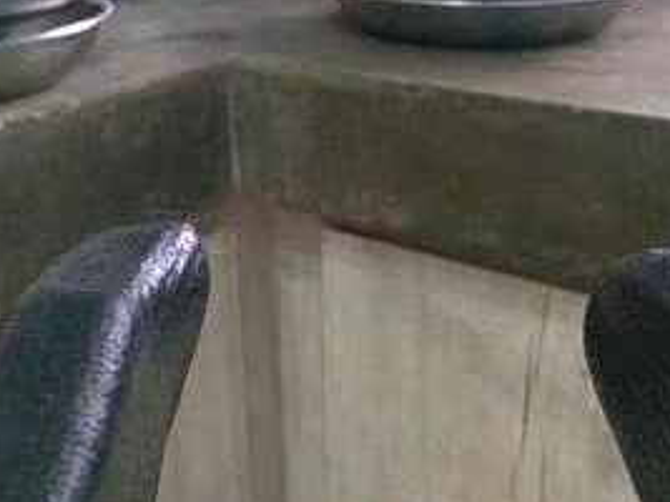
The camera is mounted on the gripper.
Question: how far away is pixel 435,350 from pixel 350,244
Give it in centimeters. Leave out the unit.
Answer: 7

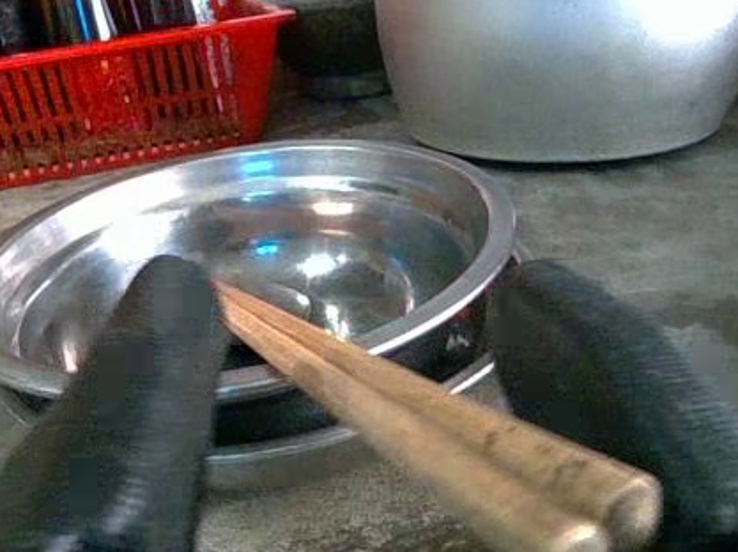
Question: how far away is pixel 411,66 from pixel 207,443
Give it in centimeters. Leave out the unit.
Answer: 35

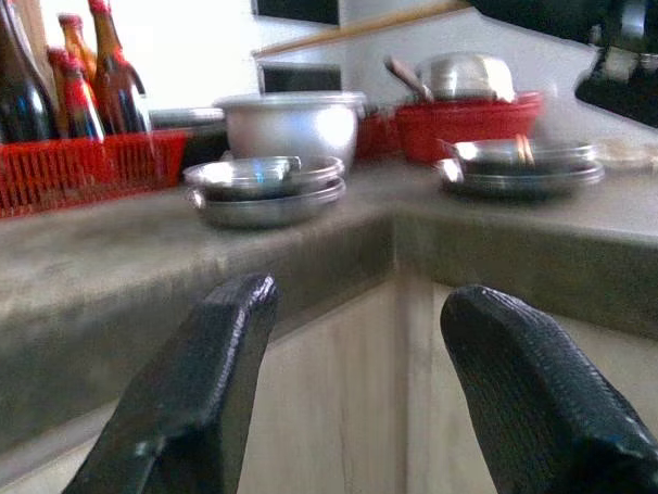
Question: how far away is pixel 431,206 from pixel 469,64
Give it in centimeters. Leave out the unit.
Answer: 41

